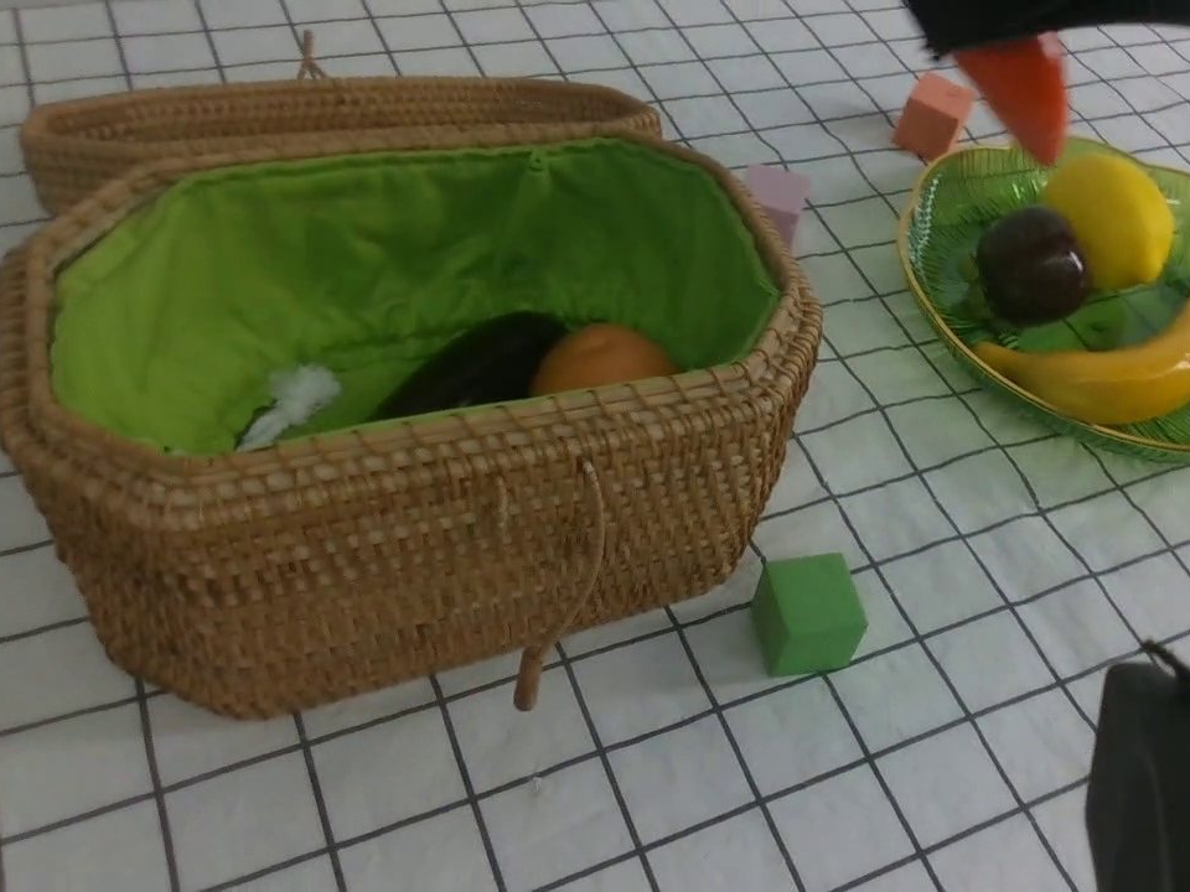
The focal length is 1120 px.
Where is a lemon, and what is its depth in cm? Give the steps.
Position in the image: (1101, 190)
Edge pixels: (1077, 157), (1152, 281)
Size in pixels = √((1152 − 1077)² + (281 − 157)²) = 145 px
Actual size ≈ 8.0 cm
Distance = focal length × actual size ÷ size in pixels = 1120 × 8.0 ÷ 145 = 61.8 cm
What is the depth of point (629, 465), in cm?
37.4
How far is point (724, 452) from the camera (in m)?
0.392
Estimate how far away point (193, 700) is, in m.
0.390
